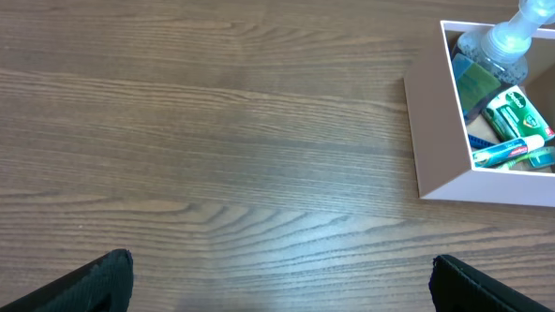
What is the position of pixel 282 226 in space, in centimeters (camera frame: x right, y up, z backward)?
(0.6, -8.0, -34.7)

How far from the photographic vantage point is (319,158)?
0.382 meters

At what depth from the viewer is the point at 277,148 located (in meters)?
0.386

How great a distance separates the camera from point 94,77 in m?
0.416

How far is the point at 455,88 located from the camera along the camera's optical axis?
308mm

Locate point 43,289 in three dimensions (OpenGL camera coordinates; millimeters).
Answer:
(-51, -30, -67)

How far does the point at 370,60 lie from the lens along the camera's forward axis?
0.450 m

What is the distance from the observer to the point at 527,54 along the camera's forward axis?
0.382 m

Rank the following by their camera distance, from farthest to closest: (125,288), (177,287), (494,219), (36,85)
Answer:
(36,85) → (494,219) → (177,287) → (125,288)

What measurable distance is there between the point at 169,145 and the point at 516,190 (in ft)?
1.307

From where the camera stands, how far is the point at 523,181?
0.293 m

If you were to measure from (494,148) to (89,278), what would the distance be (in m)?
0.421

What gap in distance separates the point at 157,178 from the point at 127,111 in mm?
106

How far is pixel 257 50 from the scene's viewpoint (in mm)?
448

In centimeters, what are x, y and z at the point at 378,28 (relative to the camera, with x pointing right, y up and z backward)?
(16.0, 20.2, -47.7)

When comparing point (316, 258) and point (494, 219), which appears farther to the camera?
point (494, 219)

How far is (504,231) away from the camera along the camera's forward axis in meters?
0.355

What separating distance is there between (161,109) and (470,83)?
1.254ft

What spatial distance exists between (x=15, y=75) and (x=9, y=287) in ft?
0.896

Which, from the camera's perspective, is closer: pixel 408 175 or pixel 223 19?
pixel 408 175

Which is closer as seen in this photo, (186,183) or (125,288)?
(125,288)

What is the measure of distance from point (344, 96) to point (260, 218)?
20.6 centimetres

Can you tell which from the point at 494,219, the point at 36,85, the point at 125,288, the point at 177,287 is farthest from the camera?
the point at 36,85
